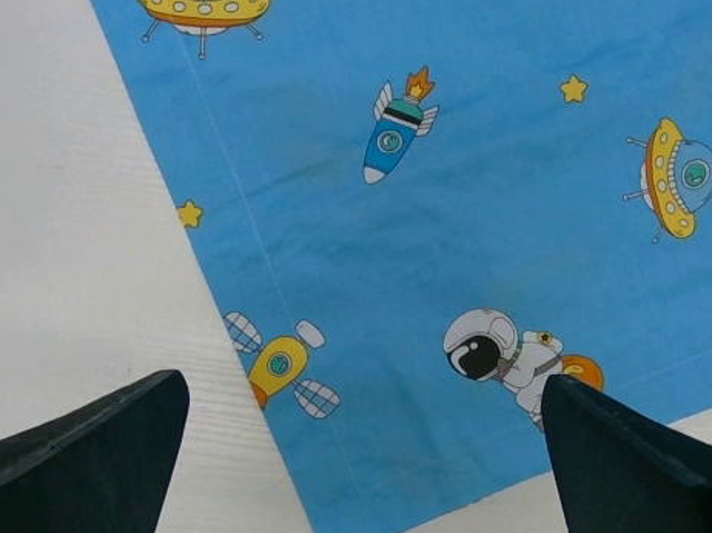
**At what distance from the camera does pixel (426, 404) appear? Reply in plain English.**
Roughly 11.3 in from the viewpoint.

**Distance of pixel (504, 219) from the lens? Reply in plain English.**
I'd say 11.1 in.

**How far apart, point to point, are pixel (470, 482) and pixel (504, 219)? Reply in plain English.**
Around 5.1 in, point to point.

